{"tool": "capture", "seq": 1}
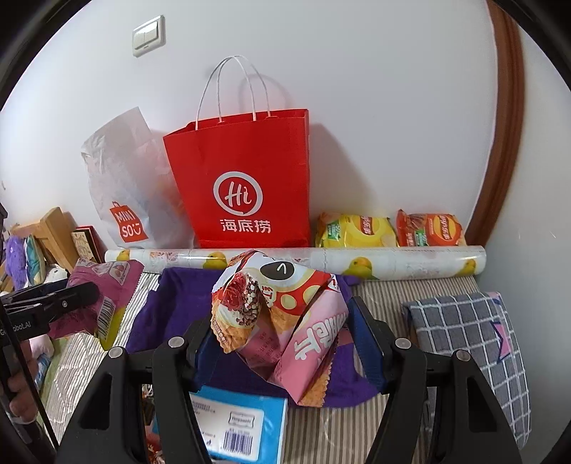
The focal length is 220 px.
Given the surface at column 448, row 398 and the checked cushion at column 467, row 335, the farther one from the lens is the checked cushion at column 467, row 335.
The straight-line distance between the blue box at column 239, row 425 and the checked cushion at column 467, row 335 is 34.8 cm.
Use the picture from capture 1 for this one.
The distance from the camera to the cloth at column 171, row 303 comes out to 35.3 cm.
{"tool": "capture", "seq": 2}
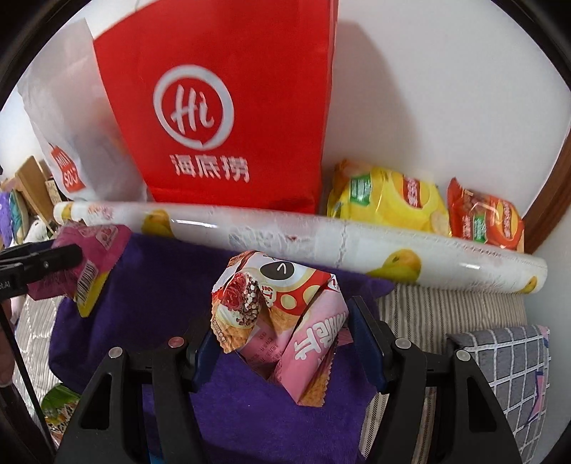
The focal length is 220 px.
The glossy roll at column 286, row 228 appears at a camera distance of 19.1 cm.
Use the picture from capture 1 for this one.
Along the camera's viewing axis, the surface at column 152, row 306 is 31.6 cm out.
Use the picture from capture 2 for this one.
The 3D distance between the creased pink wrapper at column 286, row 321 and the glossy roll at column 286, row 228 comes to 11.3 cm.
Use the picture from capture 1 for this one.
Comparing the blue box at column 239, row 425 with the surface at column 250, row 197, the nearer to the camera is the blue box at column 239, row 425.
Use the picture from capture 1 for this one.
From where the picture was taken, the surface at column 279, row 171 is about 31.4 cm away.
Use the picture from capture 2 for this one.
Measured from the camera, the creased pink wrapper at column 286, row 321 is 8.7 cm away.
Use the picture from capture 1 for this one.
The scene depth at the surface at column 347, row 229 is 42.4 cm.
